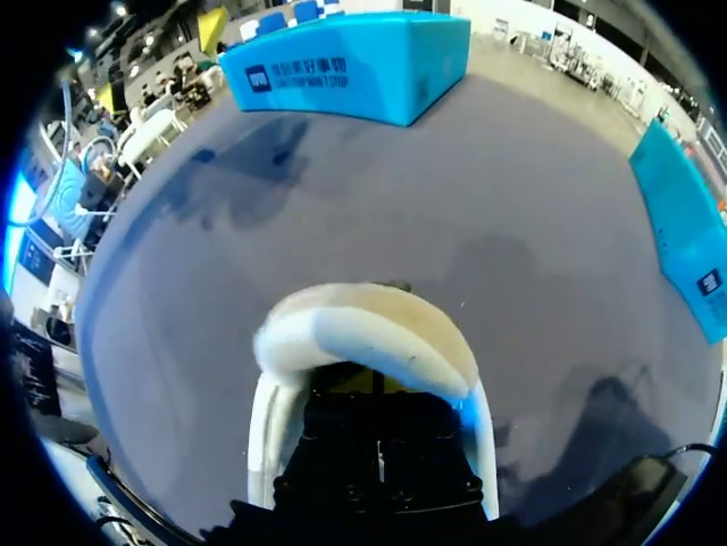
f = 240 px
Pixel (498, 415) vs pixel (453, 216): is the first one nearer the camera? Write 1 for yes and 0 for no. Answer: 1
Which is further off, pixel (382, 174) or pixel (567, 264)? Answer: pixel (382, 174)
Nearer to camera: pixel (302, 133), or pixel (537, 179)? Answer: pixel (537, 179)
